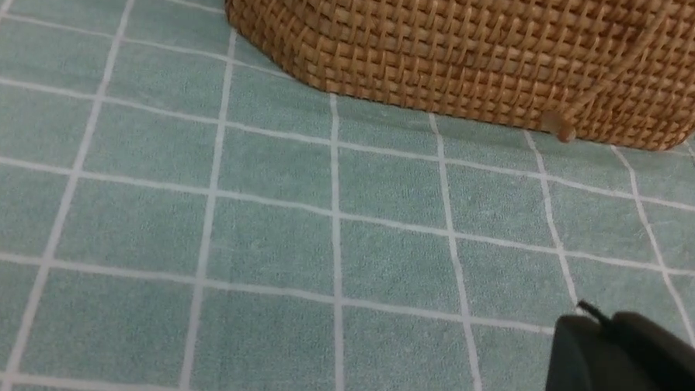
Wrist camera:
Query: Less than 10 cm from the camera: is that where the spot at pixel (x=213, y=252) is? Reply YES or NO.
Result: NO.
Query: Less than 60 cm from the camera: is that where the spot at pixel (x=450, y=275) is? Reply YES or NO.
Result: YES.
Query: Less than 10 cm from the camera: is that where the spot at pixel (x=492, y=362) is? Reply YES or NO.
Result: NO.
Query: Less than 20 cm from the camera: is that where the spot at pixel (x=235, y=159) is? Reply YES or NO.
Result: NO.
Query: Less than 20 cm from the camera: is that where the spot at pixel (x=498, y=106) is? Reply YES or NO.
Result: NO.
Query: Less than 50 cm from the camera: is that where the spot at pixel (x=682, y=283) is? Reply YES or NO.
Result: YES.
